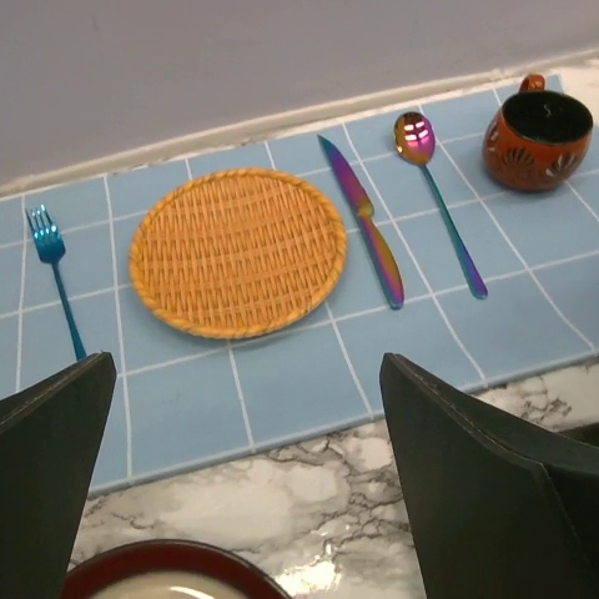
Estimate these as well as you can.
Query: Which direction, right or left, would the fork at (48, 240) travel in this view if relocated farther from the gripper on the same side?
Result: left
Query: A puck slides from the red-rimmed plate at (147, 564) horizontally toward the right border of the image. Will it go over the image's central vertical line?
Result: yes
